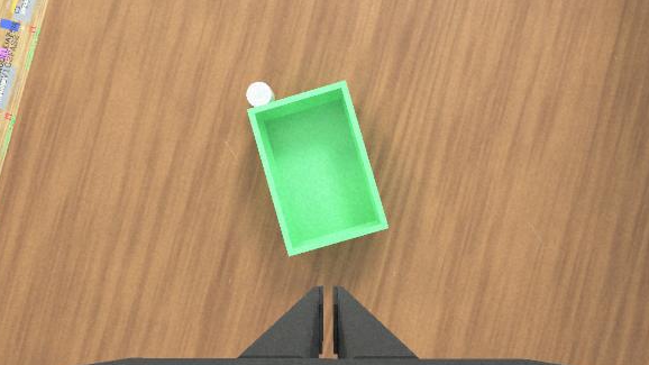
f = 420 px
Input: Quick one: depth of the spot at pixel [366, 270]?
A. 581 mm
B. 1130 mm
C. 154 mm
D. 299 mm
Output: D.
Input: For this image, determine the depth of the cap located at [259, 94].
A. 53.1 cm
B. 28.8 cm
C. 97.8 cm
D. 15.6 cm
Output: B.
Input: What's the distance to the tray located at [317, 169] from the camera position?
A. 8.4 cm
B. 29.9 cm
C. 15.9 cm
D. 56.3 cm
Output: B.
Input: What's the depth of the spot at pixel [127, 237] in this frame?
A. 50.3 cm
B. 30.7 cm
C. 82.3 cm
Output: B.
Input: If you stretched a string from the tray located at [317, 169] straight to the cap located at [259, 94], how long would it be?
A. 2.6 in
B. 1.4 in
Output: A.
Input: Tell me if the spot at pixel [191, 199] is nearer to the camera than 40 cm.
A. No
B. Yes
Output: B.
